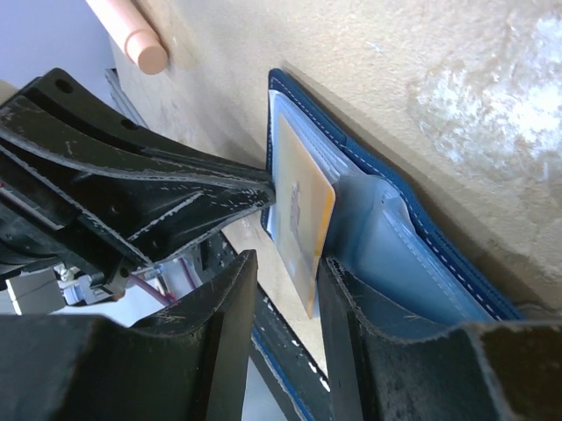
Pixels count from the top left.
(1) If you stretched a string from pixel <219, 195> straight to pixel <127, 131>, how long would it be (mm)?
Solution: Straight line: 56mm.
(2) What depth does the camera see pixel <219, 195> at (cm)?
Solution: About 17.6cm from the camera.
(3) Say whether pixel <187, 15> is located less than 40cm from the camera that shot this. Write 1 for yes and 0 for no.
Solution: 1
